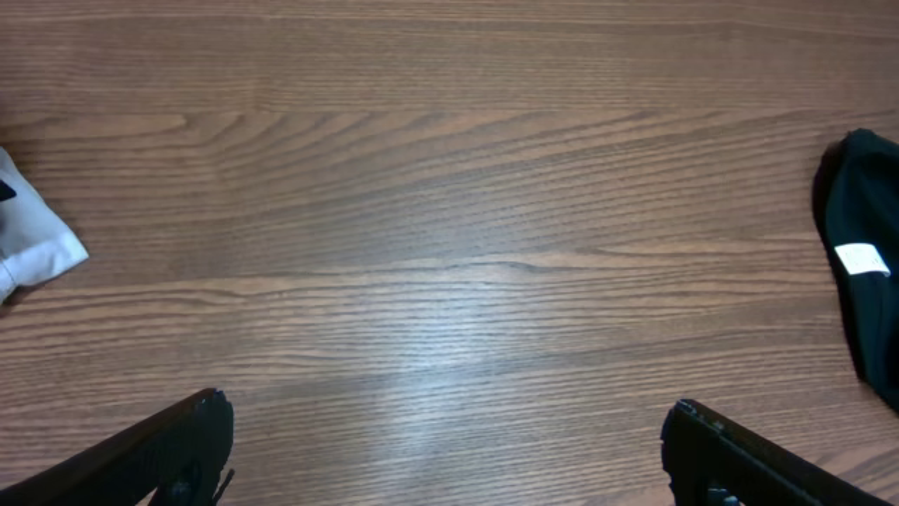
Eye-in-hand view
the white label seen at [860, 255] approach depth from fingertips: 26 cm
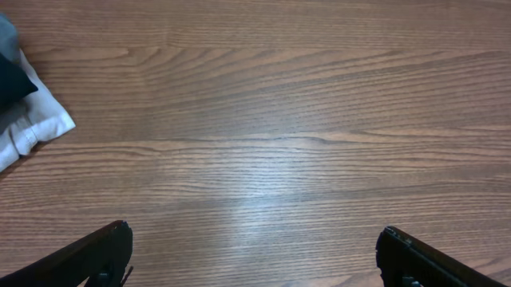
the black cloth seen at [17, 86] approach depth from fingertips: 14 cm
